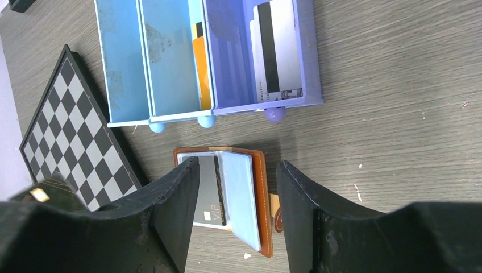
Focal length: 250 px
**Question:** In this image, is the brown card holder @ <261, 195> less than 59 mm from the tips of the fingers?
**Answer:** No

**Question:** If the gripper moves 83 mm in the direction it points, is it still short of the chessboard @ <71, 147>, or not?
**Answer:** Yes

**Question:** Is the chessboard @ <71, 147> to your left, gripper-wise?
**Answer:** Yes

